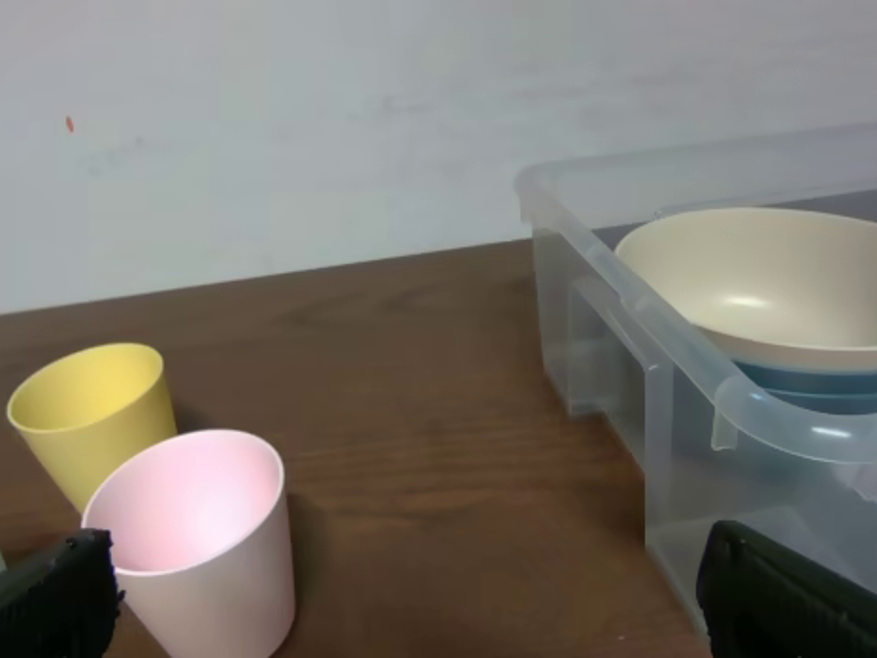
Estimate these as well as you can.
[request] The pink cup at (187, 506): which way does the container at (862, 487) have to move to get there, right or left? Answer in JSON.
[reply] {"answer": "left"}
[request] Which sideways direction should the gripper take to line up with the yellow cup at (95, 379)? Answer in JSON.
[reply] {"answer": "left"}
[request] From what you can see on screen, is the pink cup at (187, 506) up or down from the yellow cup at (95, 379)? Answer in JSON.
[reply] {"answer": "down"}
